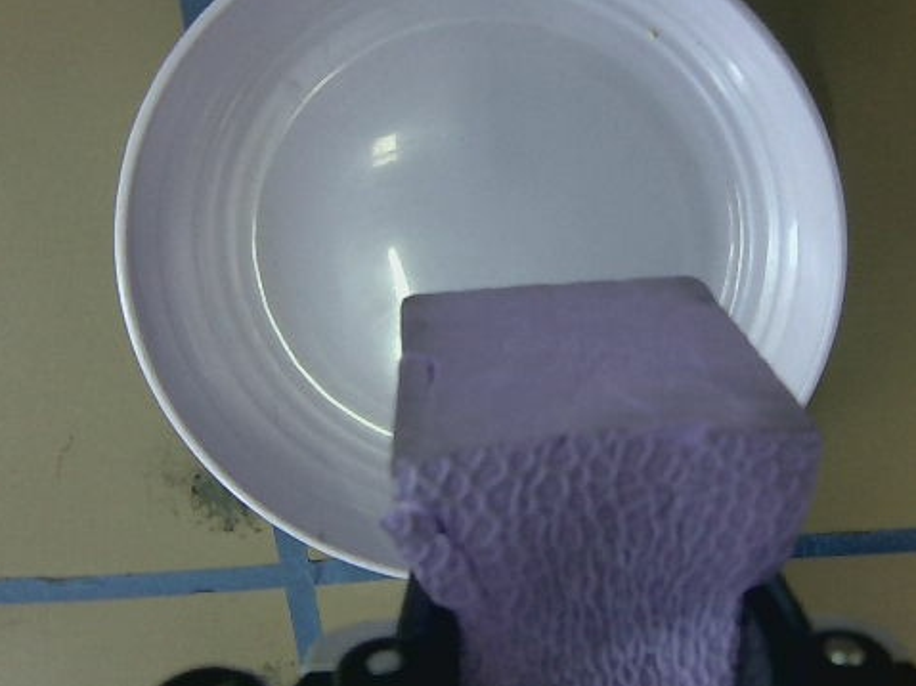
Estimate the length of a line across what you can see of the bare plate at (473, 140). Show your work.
Physical size ≈ 19.3 cm
Edges: (135, 349), (791, 65)
Apparent size = √((791 − 135)² + (349 − 65)²) = 715 px
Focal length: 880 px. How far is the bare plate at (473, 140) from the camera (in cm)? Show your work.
Distance = focal length × physical size / apparent size = 880 × 19.3 / 715 = 23.8 cm
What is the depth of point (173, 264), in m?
0.250
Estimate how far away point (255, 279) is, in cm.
26.3
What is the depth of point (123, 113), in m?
0.253
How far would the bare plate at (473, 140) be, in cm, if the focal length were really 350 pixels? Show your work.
Distance = focal length × physical size / apparent size = 350 × 19.3 / 715 = 9.4 cm
